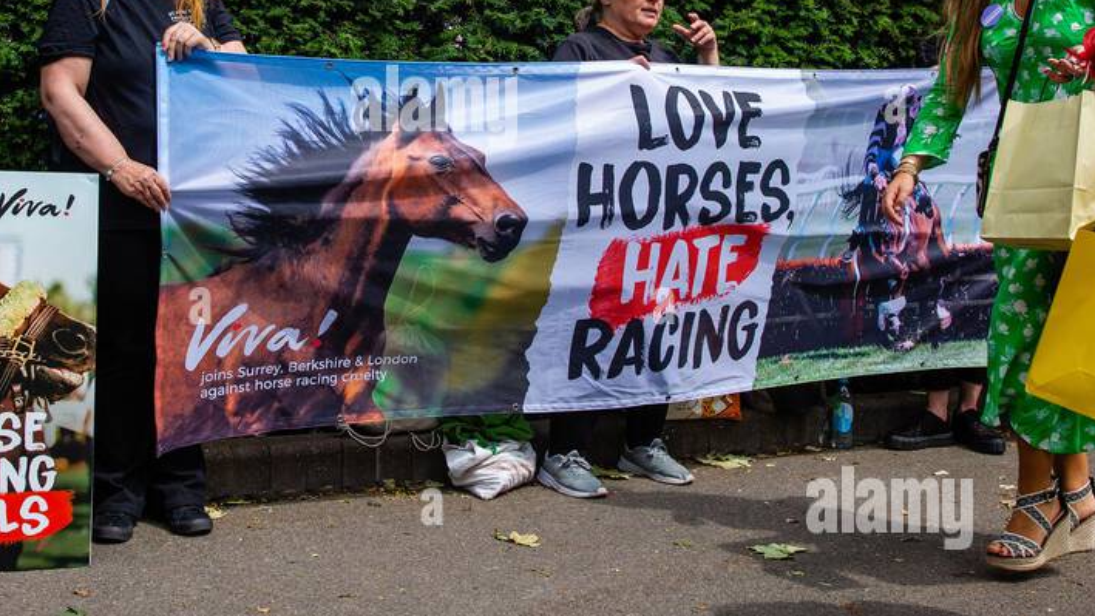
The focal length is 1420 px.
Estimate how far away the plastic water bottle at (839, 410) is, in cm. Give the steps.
Endpoints: (839, 379), (842, 449)
Physical size ≈ 30.5 cm
Size in pixels = sqrt((842 - 839)^2 + (449 - 379)^2) = 70 px
Depth = focal length * physical size / size in pixels = 1420 * 30.5 / 70 = 618.7 cm
